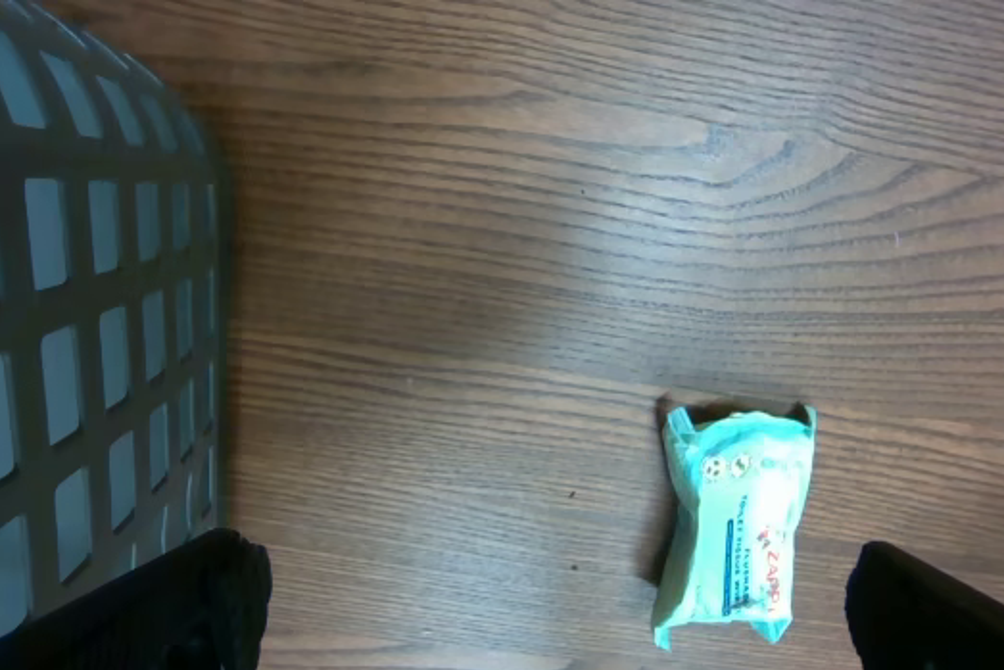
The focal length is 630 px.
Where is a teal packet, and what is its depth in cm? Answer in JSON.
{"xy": [738, 457], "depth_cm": 28.5}
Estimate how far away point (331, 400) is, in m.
0.296
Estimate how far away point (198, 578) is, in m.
0.082
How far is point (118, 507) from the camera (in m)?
0.178
